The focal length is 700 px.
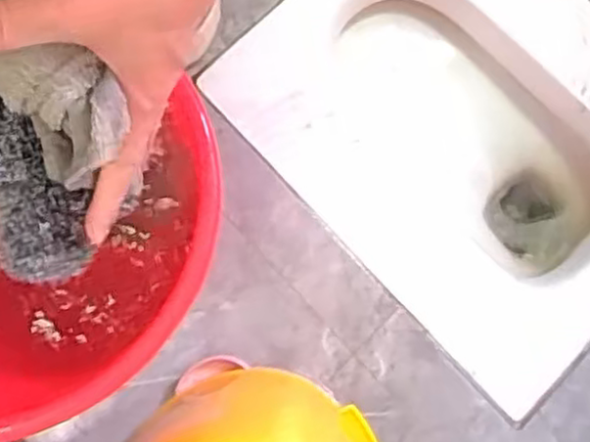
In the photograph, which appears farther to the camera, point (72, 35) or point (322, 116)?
point (322, 116)

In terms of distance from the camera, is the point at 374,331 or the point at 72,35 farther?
the point at 374,331

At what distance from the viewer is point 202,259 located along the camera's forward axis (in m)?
0.49

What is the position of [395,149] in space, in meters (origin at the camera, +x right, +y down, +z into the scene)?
(0.127, -0.092, 0.866)

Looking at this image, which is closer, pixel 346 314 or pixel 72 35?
pixel 72 35

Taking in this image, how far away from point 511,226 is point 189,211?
1.752 feet

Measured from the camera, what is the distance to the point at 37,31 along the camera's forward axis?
0.27 metres

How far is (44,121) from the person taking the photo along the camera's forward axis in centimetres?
30.2

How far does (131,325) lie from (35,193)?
0.29m

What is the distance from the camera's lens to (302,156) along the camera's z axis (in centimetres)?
80.5

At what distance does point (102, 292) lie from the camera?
0.61 metres

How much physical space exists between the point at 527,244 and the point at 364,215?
11.41 inches

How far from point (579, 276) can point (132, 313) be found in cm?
50.2

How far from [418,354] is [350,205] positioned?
178mm

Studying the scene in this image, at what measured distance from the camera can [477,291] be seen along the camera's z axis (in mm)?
822

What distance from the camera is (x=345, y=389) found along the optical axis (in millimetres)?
785

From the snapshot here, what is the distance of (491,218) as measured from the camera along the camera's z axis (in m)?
0.96

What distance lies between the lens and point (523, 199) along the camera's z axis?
982mm

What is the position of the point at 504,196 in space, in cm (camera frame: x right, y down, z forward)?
(29.7, -3.7, 97.5)

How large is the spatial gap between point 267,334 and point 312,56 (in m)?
0.32

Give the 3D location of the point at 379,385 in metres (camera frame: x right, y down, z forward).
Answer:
(0.092, 0.171, 0.783)
